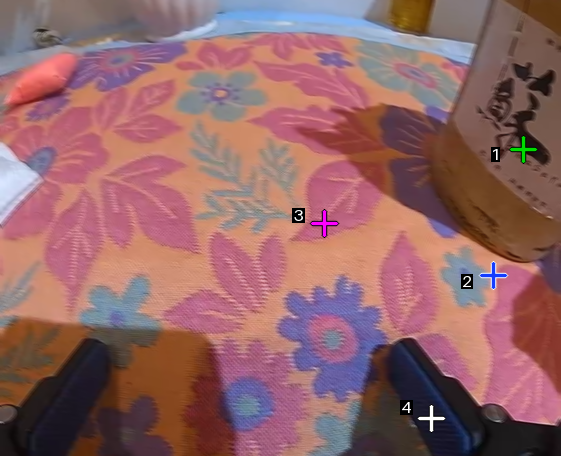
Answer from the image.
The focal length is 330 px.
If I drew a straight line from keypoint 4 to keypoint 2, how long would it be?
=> Roughly 8.9 centimeters.
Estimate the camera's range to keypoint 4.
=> Its depth is about 7.4 centimeters.
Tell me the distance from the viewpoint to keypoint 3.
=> 14.4 centimeters.
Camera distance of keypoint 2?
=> It's about 13.4 centimeters away.
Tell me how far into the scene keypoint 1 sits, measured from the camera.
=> Keypoint 1 sits about 10.6 centimeters away.
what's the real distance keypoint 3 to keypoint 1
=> I get 9.4 centimeters.
